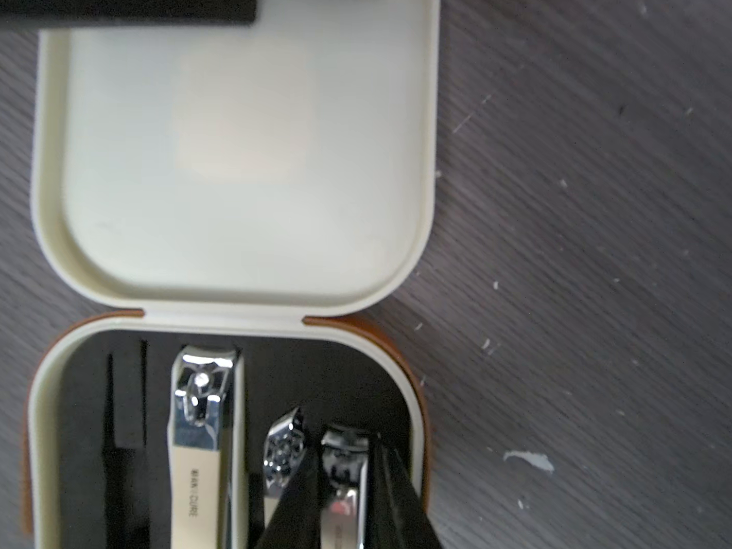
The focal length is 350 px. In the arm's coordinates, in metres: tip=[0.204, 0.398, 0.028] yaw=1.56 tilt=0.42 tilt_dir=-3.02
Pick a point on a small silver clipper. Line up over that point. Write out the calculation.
Small silver clipper: at (343, 442)
Spot straight below the gripper: (363, 462)
Gap right in the image ≈ -0.004 m
Gap up in the image ≈ 0.008 m
Image right, in the arm's axes = (cos(yaw), sin(yaw)) = (cos(1.56), sin(1.56)) = (0.011, 1.000)
Image up, in the arm's axes = (-sin(yaw), cos(yaw)) = (-1.000, 0.011)
Move = gap right × image right + gap up × image up = -0.004 × (0.011, 1.000) + 0.008 × (-1.000, 0.011) = (-0.008, -0.004) m
Goal = tip + move = (0.204, 0.398) + (-0.008, -0.004) = (0.196, 0.394) m
Length of the move = √((-0.008)² + (-0.004)²) = 0.009 m
Lined up to begin with (within 0.02 m)? 0.009 < 0.02, so yes
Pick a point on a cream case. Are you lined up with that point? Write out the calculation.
Cream case: at (233, 153)
Spot straight below the gripper: (363, 462)
Gap right in the image ≈ -0.038 m
Gap up in the image ≈ 0.080 m
Image right, in the arm's axes = (cos(yaw), sin(yaw)) = (cos(1.56), sin(1.56)) = (0.011, 1.000)
Image up, in the arm's axes = (-sin(yaw), cos(yaw)) = (-1.000, 0.011)
Move = gap right × image right + gap up × image up = -0.038 × (0.011, 1.000) + 0.080 × (-1.000, 0.011) = (-0.080, -0.037) m
Goal = tip + move = (0.204, 0.398) + (-0.080, -0.037) = (0.124, 0.361) m
Length of the move = √((-0.080)² + (-0.037)²) = 0.088 m
Lined up (within 0.02 m)? 0.088 ≥ 0.02, so no
